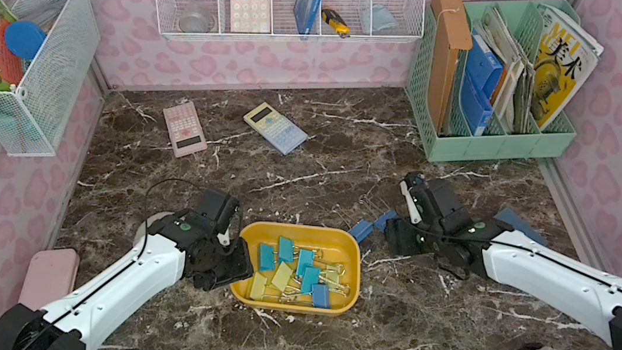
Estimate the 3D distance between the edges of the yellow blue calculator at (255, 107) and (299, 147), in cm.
17.1
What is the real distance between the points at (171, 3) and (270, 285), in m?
0.662
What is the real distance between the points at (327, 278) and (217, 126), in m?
0.488
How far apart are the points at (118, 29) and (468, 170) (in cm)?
94.0
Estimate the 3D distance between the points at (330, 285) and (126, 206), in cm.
49.2
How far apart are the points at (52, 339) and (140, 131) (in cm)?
74.4
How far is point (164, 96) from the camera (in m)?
1.225
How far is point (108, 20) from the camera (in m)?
1.112
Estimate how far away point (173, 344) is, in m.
0.816
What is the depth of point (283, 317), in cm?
84.4
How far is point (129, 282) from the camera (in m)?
0.514
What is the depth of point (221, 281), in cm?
75.3
